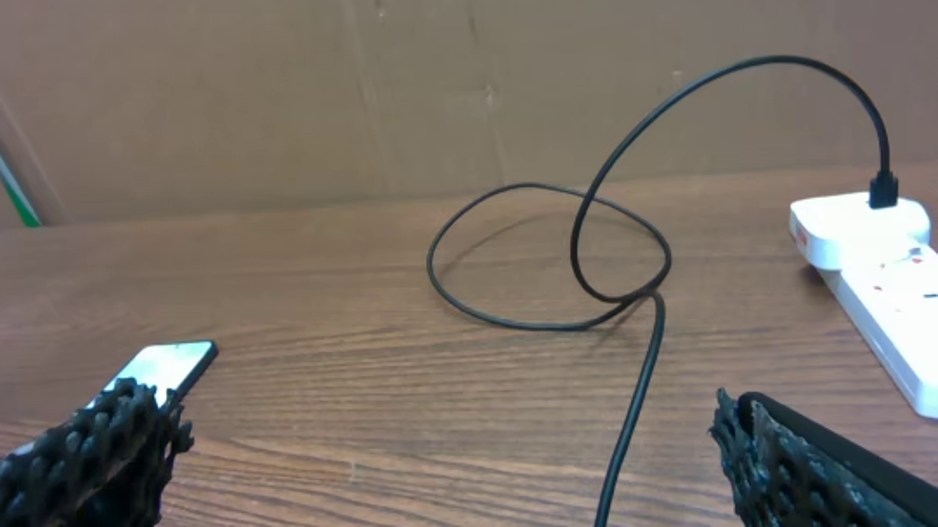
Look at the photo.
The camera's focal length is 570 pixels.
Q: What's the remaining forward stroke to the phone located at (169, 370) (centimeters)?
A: ~27.8 centimetres
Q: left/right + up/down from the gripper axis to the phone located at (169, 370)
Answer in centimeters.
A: 23.1 centimetres to the left / 22.7 centimetres down
